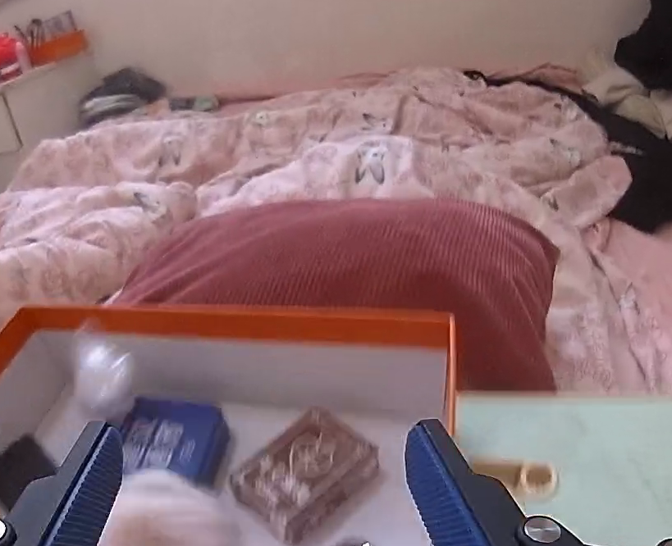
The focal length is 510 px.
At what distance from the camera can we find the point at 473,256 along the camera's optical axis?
306 mm

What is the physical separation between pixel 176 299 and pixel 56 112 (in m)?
1.254

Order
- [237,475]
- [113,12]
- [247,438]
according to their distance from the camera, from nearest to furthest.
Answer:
[237,475] → [247,438] → [113,12]

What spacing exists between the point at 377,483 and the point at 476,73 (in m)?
1.119

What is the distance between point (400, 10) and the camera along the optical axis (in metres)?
1.160

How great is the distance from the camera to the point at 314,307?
28.1cm

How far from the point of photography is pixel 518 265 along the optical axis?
0.329 m

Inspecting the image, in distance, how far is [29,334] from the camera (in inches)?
10.26

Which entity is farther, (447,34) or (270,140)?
(447,34)

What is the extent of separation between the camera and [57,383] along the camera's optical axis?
27.9 centimetres

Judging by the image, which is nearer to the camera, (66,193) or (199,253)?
(199,253)

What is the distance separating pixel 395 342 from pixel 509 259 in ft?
0.466

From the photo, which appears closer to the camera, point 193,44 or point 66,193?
point 66,193

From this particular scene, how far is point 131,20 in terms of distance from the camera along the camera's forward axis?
1272 millimetres

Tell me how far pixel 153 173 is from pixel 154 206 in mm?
215

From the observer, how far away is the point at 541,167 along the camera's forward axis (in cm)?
74.9

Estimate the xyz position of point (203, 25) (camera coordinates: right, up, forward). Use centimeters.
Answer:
(-34.8, 69.9, 126.0)

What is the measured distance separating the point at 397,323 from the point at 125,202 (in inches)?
21.88

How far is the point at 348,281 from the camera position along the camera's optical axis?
286 millimetres

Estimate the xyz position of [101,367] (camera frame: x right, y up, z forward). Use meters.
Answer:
(-0.113, -0.046, 0.224)

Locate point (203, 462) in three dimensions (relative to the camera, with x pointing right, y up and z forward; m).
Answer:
(-0.060, -0.088, 0.217)

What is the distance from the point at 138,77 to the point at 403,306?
4.352 feet

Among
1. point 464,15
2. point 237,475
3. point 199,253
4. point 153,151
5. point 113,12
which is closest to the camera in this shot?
point 237,475
